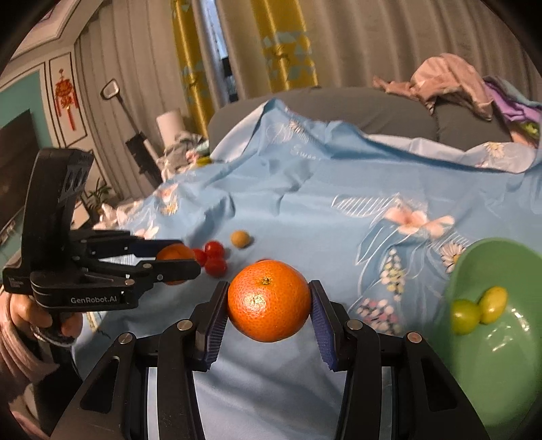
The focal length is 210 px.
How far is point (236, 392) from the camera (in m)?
0.121
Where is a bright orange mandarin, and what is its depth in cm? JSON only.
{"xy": [269, 301], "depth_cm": 9.2}
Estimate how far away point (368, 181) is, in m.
0.375
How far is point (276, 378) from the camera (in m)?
0.139
